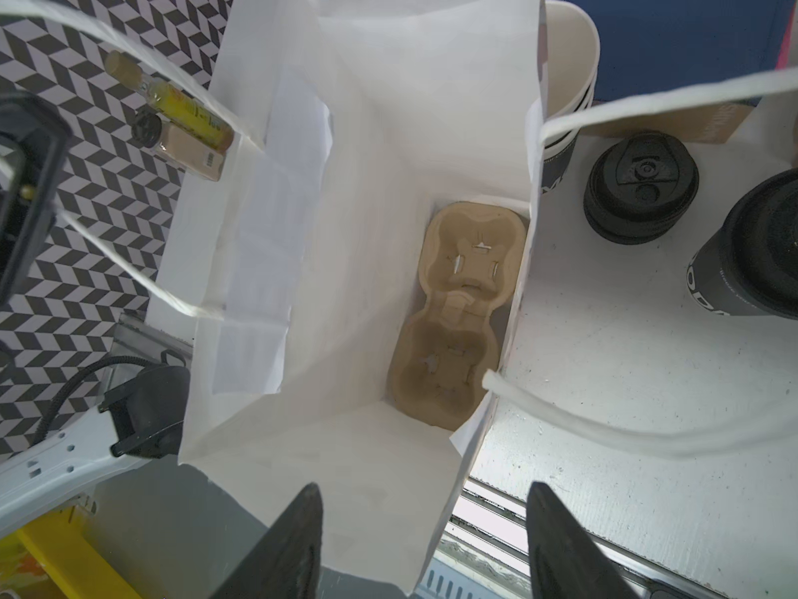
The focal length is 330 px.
Q1. Would a robot that believes the black plastic lid at [781, 249] is further left than the tan moulded-pulp two-cup carrier at [464, 311] in this view be mistaken?
A1. yes

Q2. Suppose the picture is reflected across a vertical line. Would the black plastic lid at [781, 249] then sit to the left or right of the tan moulded-pulp two-cup carrier at [464, 311]?
A2. left

